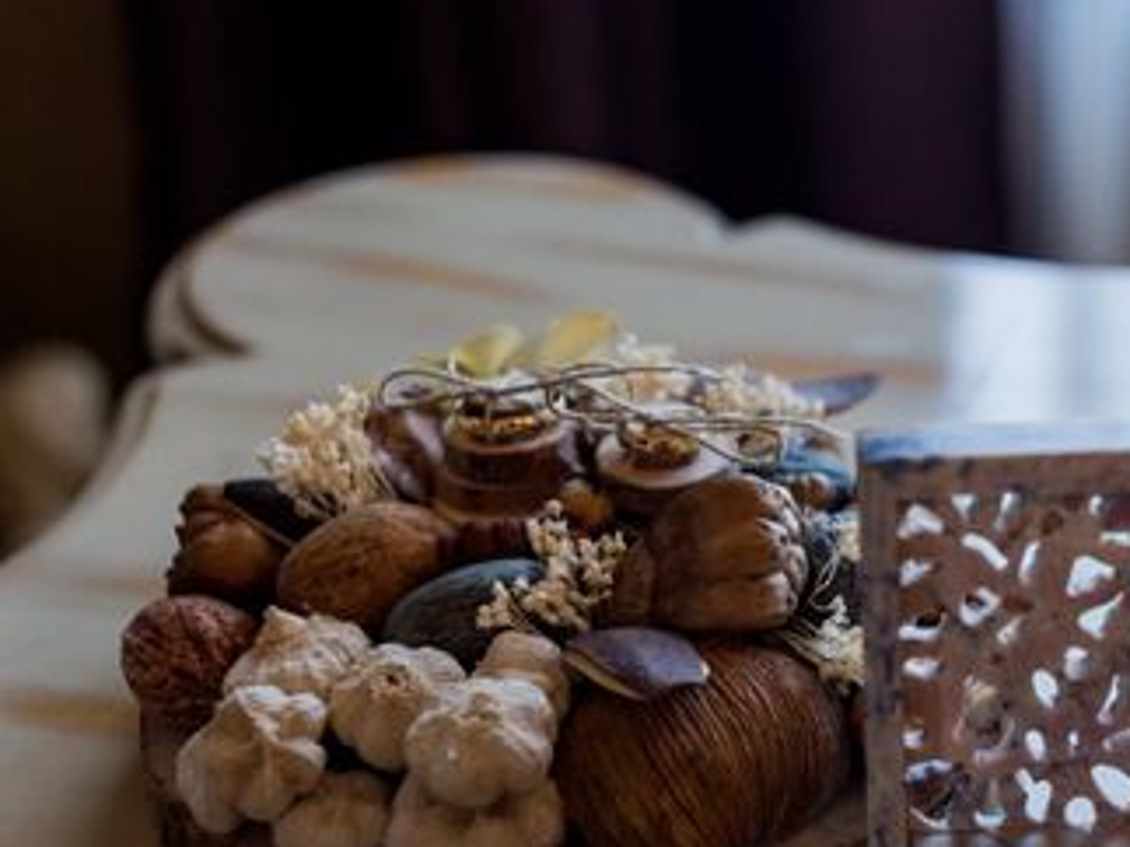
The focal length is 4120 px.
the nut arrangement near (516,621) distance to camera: 84.0 centimeters.
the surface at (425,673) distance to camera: 82.4 centimeters.
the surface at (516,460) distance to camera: 87.7 centimeters.
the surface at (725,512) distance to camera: 83.1 centimeters.
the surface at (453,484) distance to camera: 88.2 centimeters.
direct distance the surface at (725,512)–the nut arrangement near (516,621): 4.9 centimeters.
